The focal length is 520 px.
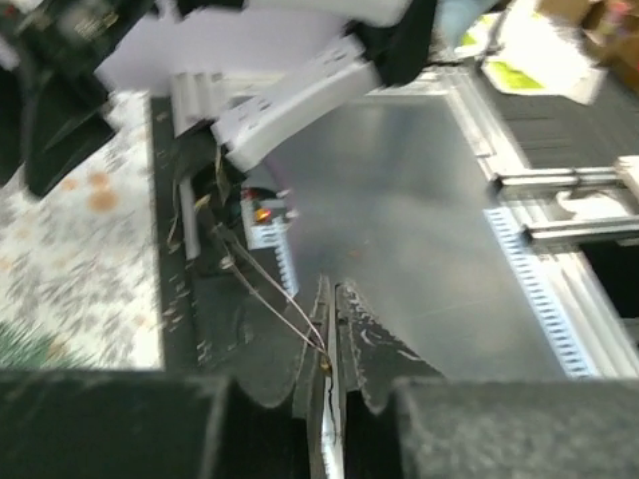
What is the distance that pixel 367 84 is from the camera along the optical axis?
23.53 inches

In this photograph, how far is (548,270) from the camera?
30.94 inches

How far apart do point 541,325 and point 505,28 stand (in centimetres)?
249.3

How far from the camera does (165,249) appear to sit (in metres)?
0.70

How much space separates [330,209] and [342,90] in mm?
224

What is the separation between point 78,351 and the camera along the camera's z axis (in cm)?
60.1

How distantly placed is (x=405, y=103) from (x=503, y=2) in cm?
80.0

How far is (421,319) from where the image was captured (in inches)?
27.46

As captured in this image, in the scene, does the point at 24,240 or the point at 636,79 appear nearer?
the point at 24,240

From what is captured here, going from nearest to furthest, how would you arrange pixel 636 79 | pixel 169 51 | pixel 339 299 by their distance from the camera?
pixel 339 299, pixel 169 51, pixel 636 79

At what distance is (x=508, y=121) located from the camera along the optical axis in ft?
7.47

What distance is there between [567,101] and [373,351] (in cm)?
274.6

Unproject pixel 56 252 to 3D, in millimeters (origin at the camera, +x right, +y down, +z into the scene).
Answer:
(-332, 16, 670)

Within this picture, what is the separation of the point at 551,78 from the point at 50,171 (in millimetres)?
2662

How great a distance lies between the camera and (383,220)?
2.584ft

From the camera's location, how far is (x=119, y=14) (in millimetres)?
406

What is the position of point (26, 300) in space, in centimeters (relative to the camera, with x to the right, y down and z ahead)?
(-34.6, 7.2, 62.6)

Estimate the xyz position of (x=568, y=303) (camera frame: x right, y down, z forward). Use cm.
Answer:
(36.7, 9.4, 75.7)

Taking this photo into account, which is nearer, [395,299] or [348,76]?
[348,76]

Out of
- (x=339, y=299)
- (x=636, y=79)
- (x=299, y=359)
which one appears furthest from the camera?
(x=636, y=79)

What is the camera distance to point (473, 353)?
0.68m

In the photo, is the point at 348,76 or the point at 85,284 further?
the point at 85,284

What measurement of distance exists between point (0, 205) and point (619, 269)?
3.475 ft
